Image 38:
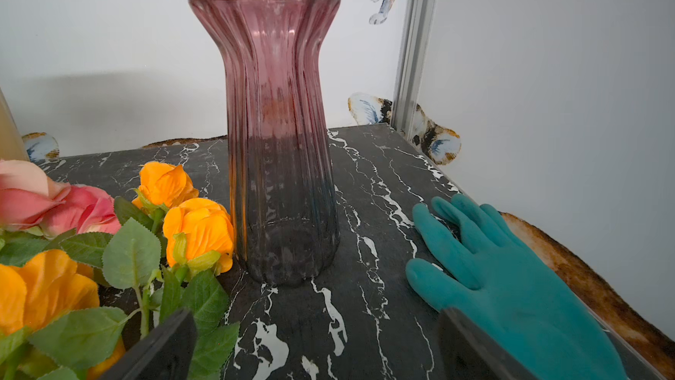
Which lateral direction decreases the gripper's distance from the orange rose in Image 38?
Left.
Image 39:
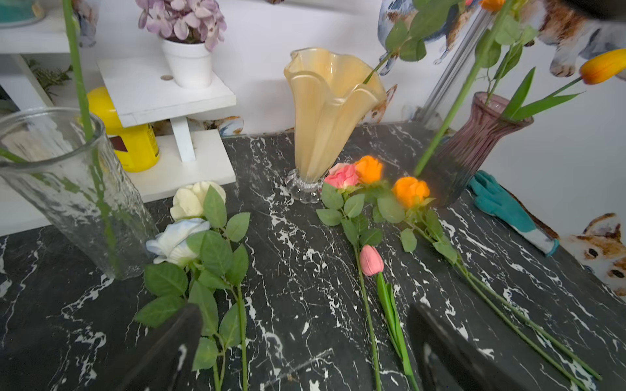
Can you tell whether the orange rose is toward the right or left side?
Right.
